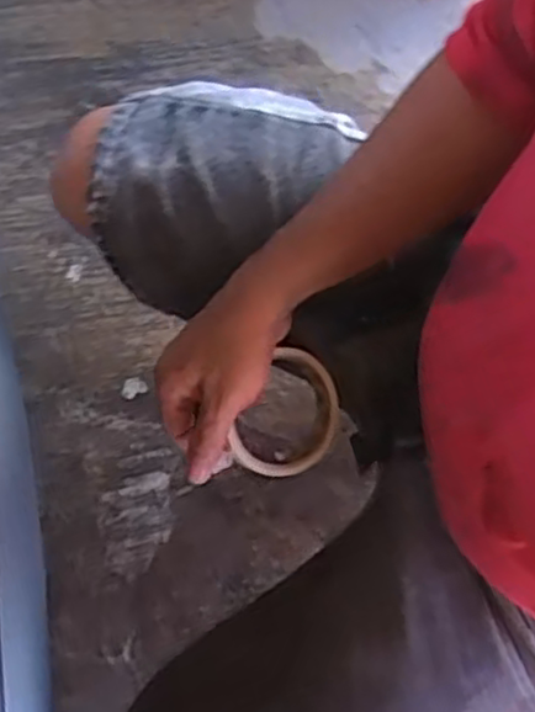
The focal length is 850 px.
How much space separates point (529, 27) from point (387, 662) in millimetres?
383

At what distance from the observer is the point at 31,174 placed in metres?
0.92

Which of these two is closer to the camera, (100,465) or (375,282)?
(375,282)

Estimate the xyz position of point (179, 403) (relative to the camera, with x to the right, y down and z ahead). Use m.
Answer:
(-0.060, 0.031, 0.578)

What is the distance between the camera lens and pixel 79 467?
0.86 m

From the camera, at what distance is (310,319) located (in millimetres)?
606

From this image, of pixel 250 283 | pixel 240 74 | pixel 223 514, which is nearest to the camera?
pixel 250 283

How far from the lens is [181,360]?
570 millimetres

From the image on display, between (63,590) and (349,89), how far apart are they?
0.61 m

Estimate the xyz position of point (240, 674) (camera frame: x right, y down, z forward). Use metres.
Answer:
(-0.019, 0.223, 0.619)

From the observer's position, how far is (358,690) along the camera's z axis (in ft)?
1.80

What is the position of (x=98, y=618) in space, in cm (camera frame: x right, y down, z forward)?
(-16.4, 25.1, 84.0)

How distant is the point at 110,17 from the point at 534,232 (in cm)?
71.6

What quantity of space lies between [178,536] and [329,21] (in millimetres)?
590

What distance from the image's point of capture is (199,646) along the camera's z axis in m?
0.67

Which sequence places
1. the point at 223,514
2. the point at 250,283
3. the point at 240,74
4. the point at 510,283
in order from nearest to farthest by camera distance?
the point at 510,283
the point at 250,283
the point at 223,514
the point at 240,74

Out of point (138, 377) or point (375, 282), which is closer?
point (375, 282)

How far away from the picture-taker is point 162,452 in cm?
86.8

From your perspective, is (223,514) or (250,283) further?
(223,514)

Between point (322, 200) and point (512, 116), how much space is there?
126mm

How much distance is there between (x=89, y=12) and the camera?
950mm

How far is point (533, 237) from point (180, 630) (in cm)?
58.2

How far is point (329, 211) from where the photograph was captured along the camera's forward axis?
525 mm
